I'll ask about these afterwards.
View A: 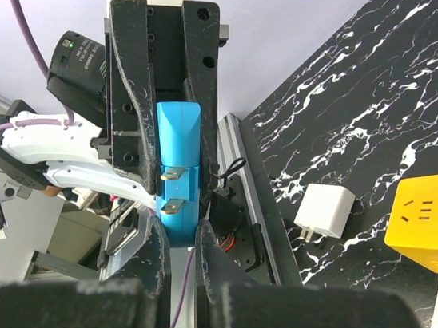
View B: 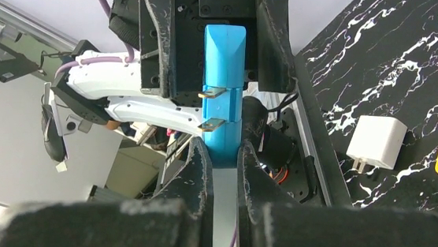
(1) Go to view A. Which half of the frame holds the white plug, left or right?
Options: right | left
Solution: right
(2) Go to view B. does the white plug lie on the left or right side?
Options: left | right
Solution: right
